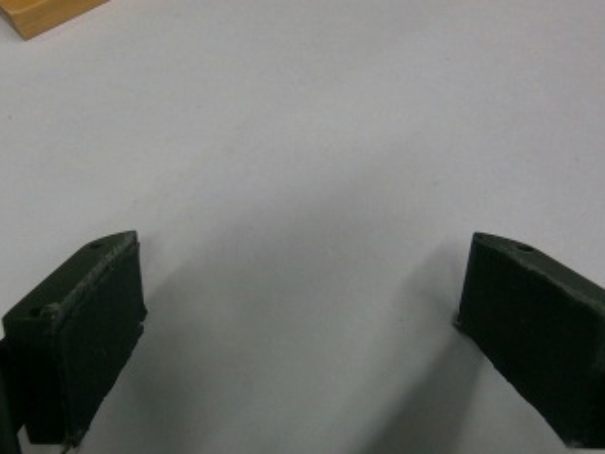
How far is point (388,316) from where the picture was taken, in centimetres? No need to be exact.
11 centimetres

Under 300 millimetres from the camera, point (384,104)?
Yes

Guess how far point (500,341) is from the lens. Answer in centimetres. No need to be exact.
8 centimetres

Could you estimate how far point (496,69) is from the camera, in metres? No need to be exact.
0.16 metres

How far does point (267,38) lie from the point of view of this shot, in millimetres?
155 millimetres

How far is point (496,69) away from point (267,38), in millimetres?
85 millimetres

